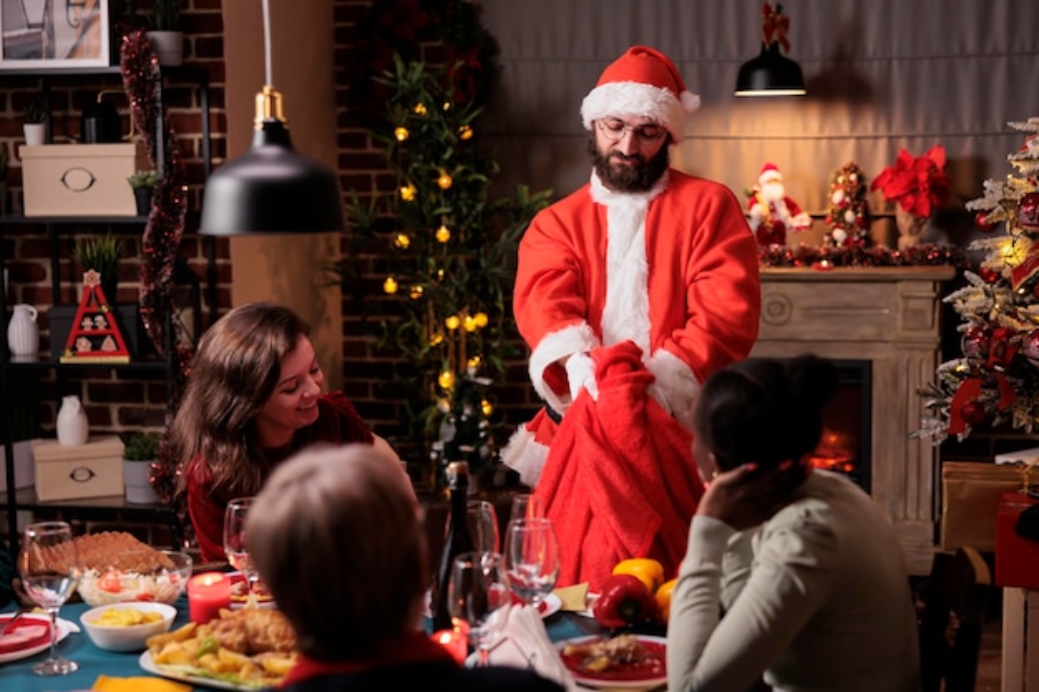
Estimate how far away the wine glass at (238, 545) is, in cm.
216.6
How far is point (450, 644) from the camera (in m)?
1.880
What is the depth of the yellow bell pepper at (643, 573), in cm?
221.1
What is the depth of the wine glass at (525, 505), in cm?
214.5
